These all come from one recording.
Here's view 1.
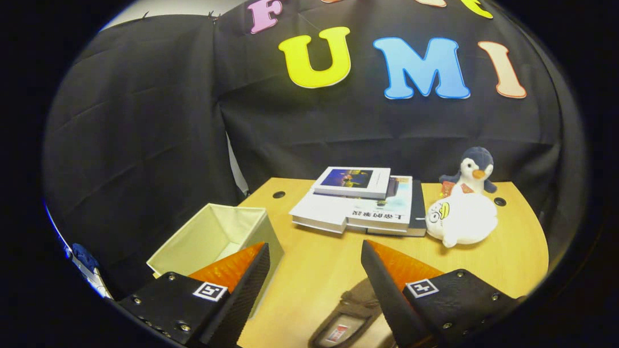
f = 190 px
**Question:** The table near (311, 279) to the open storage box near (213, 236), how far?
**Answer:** About 0.291 metres

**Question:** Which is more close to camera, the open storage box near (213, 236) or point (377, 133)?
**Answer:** The open storage box near (213, 236)

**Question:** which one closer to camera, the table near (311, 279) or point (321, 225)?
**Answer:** The table near (311, 279)

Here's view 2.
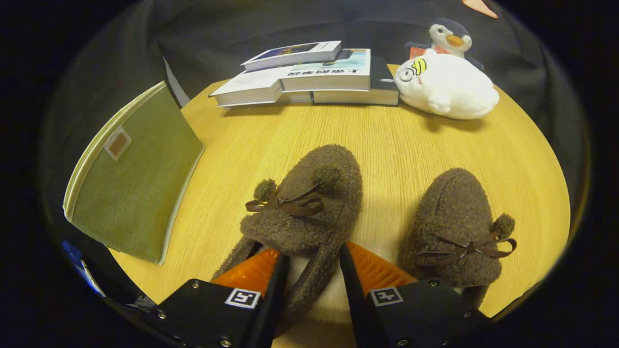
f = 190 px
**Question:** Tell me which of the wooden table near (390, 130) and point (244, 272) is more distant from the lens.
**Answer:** The wooden table near (390, 130)

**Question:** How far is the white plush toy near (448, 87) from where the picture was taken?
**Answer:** About 0.193 metres

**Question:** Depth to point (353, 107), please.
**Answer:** About 0.304 metres

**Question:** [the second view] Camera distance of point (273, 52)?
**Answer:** About 0.399 metres

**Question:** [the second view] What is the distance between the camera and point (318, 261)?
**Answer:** About 0.118 metres

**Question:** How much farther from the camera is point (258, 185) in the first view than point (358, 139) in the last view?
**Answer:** 0.873 metres

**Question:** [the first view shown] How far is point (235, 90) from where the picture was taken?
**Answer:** About 0.876 metres

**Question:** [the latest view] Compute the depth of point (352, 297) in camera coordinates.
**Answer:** About 0.071 metres

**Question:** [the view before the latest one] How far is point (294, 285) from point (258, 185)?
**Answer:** About 0.854 metres

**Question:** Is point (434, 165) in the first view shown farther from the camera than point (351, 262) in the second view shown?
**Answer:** Yes

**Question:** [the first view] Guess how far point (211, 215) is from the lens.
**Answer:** About 0.452 metres

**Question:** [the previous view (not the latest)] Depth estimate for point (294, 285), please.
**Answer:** About 0.347 metres

